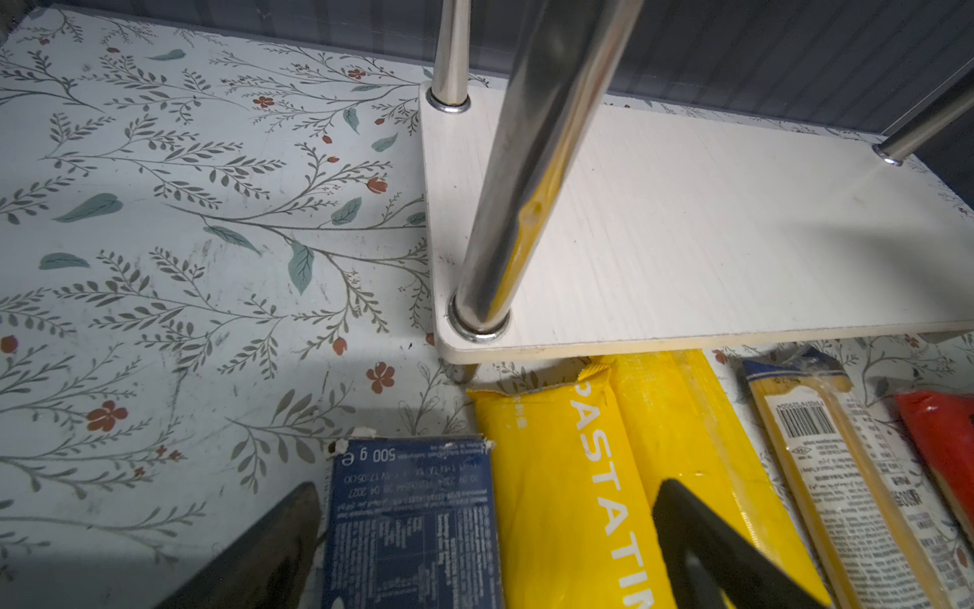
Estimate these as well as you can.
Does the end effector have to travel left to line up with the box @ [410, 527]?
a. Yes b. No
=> a
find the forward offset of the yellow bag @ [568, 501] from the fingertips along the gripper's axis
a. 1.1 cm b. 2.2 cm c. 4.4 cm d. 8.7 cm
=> c
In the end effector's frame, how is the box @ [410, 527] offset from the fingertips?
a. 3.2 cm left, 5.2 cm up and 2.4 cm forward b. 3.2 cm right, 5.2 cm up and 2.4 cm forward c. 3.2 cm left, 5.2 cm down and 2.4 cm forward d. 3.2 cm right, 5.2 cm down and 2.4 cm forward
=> c
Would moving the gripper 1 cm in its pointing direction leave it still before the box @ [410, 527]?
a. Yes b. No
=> a
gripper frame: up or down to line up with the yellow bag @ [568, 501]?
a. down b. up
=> a
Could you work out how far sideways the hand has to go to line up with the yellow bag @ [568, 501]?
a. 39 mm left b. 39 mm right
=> b
